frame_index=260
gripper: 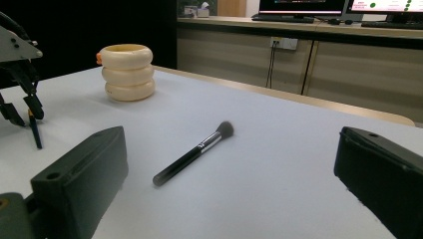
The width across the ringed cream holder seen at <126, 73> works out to 3.8 inches.
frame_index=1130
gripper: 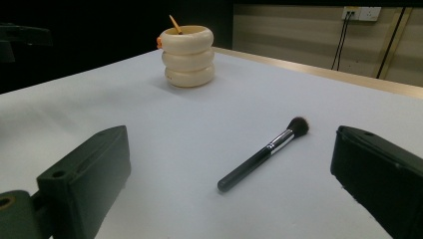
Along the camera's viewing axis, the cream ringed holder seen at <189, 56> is 15.1 inches out.
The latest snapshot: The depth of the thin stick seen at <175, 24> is 16.7 inches.
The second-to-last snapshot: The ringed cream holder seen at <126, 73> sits 16.0 inches from the camera.
